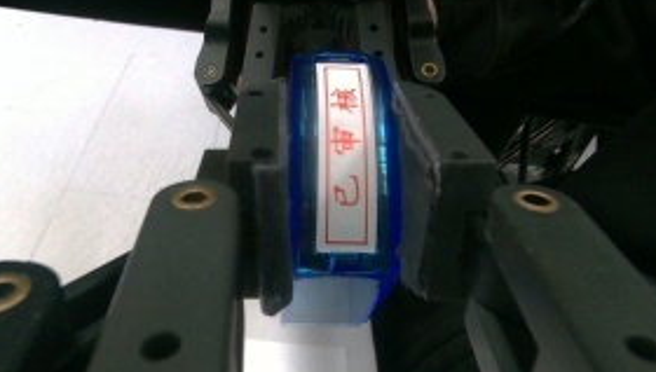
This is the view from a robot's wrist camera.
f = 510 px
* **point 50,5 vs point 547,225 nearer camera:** point 547,225
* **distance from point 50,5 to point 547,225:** 1196mm
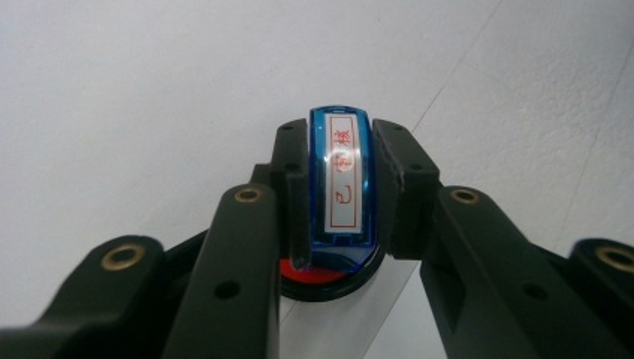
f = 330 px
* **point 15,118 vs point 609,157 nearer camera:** point 15,118
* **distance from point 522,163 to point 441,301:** 139mm
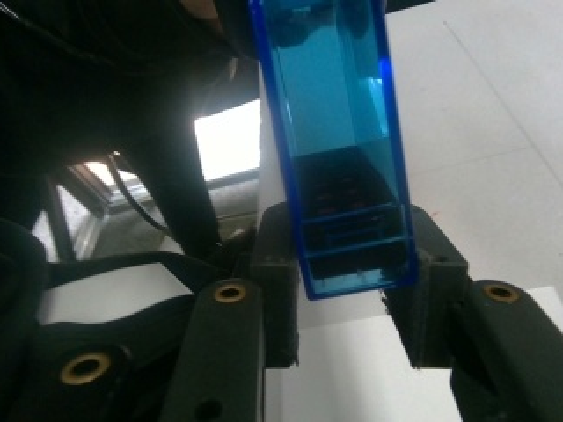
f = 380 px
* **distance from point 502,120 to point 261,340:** 279mm
